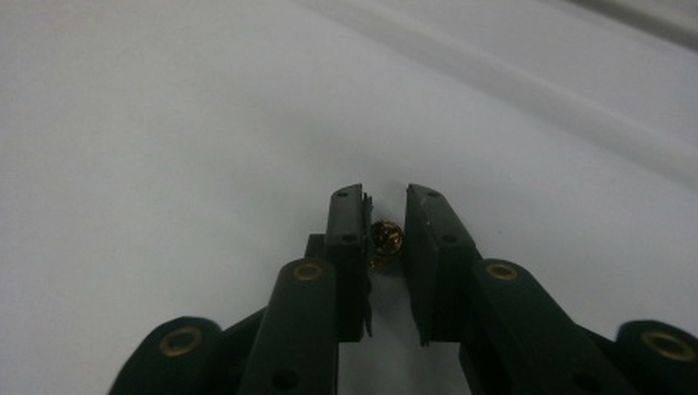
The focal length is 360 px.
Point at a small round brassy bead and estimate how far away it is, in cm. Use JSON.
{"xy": [384, 237], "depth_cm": 9.6}
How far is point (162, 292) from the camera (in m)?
0.108
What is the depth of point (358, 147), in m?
0.129
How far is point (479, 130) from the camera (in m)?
0.134
